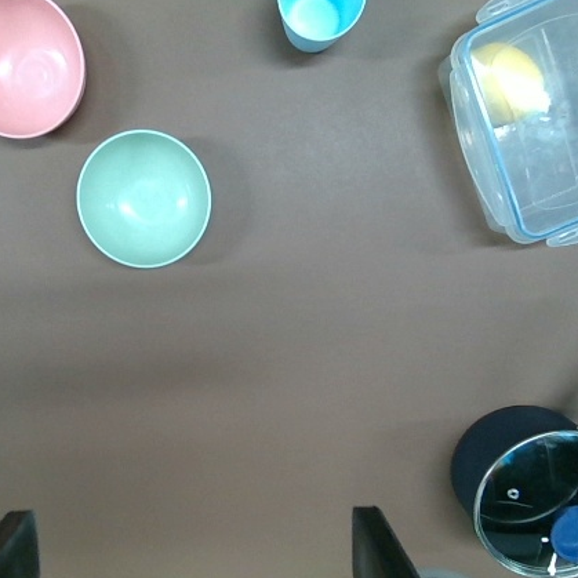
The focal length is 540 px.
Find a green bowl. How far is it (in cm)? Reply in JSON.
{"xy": [144, 188], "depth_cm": 56.8}
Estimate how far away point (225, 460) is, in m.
0.648
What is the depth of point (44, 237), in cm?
59.9
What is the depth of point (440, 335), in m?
0.598
